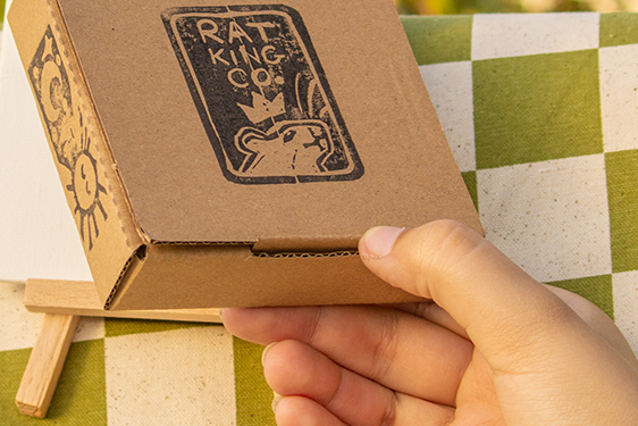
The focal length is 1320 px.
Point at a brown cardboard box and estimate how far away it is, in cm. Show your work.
Pixel: (233, 125)
Endpoints: (15, 36), (478, 224)
Size in the image = √((478 − 15)² + (224 − 36)²) = 500 px
Actual size ≈ 12.0 cm
Depth = focal length × actual size ÷ size in the image = 1320 × 12.0 ÷ 500 = 31.7 cm
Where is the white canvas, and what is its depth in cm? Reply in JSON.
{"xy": [22, 142], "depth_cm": 37.6}
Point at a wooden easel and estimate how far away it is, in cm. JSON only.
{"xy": [83, 294], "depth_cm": 35.7}
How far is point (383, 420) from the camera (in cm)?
35.2
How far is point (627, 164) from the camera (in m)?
0.37
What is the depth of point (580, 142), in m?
0.38
